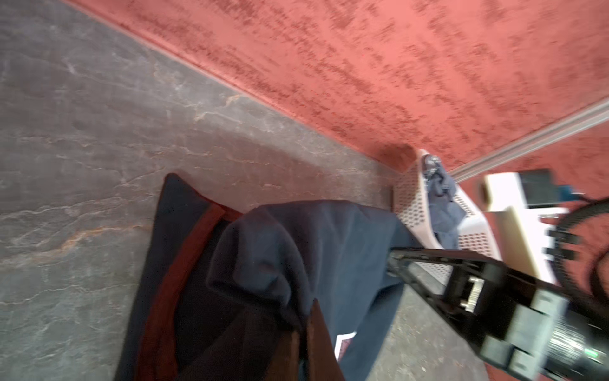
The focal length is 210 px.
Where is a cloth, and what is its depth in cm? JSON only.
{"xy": [447, 215], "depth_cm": 44.0}
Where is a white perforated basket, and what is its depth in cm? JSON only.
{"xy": [411, 208], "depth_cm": 47.0}
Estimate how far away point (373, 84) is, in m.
0.423
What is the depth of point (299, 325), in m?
0.077
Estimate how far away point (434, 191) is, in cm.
45.6
